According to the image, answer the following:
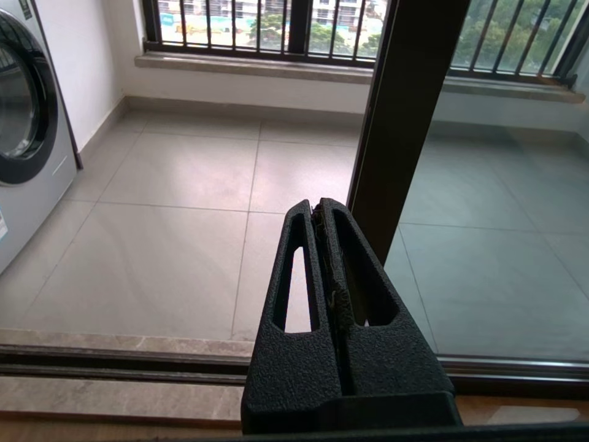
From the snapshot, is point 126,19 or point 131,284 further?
point 126,19

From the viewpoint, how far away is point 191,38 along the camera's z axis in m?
1.904

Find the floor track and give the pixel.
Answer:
(80, 359)

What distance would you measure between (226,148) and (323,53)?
2.222 ft

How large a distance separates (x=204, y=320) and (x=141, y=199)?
59.3 centimetres

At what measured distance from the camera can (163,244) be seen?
51.45 inches

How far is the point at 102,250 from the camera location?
1.267 metres

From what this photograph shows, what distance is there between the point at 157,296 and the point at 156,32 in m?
1.318

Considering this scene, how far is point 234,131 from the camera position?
181.5cm

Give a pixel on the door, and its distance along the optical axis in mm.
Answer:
(404, 116), 448 mm

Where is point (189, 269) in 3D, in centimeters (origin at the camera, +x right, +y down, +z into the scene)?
(-33.7, 15.3, 123.9)

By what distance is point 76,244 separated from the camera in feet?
4.190

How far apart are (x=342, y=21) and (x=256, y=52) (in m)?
0.436

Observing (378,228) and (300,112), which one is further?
(300,112)

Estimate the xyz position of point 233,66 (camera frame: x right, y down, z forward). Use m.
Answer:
(-0.284, -0.707, 1.791)

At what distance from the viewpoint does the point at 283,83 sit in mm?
1854

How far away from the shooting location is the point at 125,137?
5.618ft

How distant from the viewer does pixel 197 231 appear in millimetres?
1356

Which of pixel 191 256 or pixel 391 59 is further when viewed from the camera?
pixel 191 256
